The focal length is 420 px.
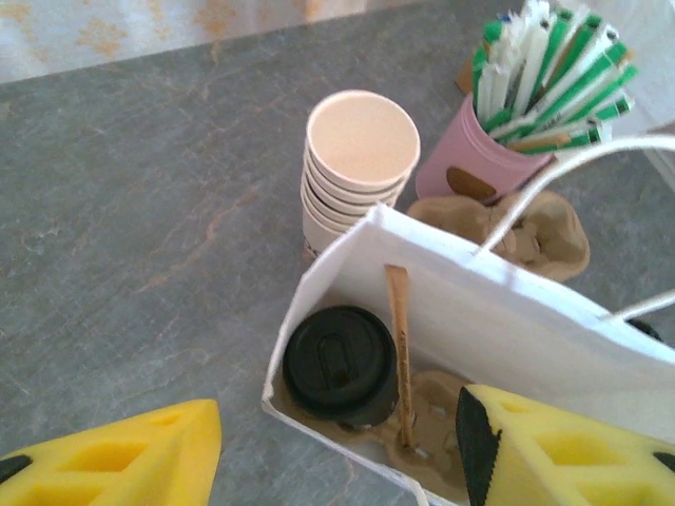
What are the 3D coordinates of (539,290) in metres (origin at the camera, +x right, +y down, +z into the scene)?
(0.110, 0.019, 0.218)

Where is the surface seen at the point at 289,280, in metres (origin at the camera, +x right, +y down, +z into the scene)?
(-0.048, 0.030, 0.469)

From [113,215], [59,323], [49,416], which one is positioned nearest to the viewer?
[49,416]

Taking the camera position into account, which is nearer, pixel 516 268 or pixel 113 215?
pixel 516 268

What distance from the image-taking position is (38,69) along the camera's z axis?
1.664 ft

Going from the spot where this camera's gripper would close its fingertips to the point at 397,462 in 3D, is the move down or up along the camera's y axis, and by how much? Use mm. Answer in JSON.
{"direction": "down", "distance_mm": 157}

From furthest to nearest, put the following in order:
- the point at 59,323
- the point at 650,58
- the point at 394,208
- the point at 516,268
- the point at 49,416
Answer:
the point at 650,58
the point at 394,208
the point at 59,323
the point at 49,416
the point at 516,268

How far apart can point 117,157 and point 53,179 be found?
7.3 centimetres

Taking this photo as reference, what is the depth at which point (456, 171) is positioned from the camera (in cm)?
44.9

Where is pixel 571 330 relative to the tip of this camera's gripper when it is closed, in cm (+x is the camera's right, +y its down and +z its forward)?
(13.7, 1.0, 14.5)

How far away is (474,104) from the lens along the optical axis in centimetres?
39.5

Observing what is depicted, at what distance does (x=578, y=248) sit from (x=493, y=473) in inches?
18.13

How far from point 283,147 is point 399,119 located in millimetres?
237

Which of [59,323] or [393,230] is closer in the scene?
[393,230]

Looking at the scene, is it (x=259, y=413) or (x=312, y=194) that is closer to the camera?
(x=312, y=194)

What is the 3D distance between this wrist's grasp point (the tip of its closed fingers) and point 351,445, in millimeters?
330

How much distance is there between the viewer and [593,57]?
368 millimetres

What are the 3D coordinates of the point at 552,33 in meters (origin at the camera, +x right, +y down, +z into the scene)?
(0.196, -0.197, 0.366)

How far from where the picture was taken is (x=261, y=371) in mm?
428

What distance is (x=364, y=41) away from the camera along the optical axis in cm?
63.0

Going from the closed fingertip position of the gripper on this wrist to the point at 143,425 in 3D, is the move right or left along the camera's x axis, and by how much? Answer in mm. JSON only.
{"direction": "left", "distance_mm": 36}

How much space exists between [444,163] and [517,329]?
24.4 centimetres

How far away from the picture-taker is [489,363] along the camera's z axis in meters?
0.343

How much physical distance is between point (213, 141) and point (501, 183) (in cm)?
34.5

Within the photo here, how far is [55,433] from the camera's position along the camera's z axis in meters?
0.378

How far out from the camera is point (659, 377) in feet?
0.778

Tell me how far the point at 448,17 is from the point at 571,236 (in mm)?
439
